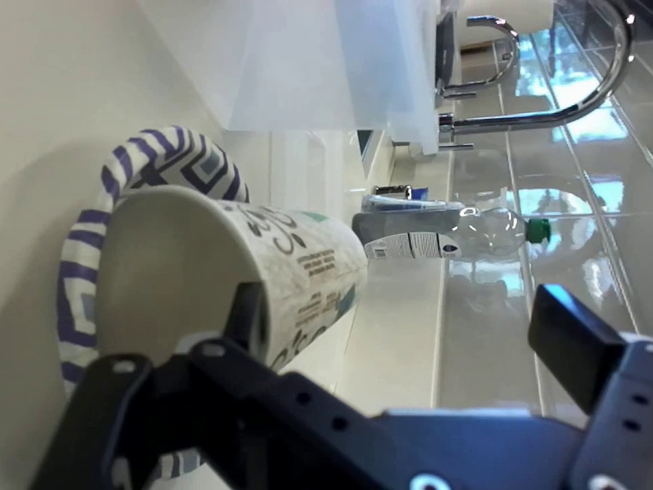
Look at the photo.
How far off is pixel (494, 464) from whoever took this picture (cm)? Tell me briefly. -> Approximately 8.4 cm.
From the camera's point of view, is pixel (644, 270) or the plate at (79, 292) farther away? Tell me briefly. -> Pixel (644, 270) is deeper.
Can you measure pixel (339, 438) to the plate at (79, 292) (cm)? Tell me briefly. -> It comes to 10.8 cm.
Please compute the straight-line distance between pixel (392, 167) and pixel (644, 270). Give it in cm. Tell me briefly. -> They're about 41.2 cm apart.
the camera and pixel (339, 438) less than 20 cm apart? -> Yes
How far away from the viewer does pixel (451, 358) sit (cm)? Tell me briefly. -> 54.7 cm or so.
Measured from the camera, is pixel (98, 28) farther than pixel (392, 167)? -> No
What is the true 3D distance from pixel (98, 28) to pixel (494, 464) (cm)? Tell me briefly. -> I get 21.9 cm.
